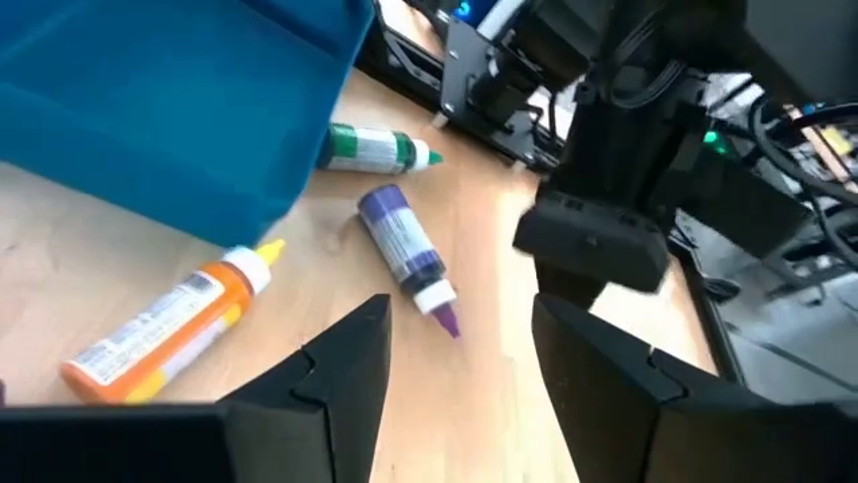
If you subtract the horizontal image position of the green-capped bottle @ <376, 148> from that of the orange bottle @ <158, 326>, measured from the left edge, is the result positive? No.
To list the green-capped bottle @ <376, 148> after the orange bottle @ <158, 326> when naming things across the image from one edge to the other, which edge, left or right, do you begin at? Left.
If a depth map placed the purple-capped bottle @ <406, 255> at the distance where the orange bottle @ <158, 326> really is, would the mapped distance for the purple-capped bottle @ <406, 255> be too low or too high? Too low.
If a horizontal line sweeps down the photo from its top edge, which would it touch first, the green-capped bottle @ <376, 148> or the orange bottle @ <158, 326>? The green-capped bottle.
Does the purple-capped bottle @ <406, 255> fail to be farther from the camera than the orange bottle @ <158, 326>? No.
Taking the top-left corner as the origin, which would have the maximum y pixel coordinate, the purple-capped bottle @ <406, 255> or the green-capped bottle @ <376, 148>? The purple-capped bottle.
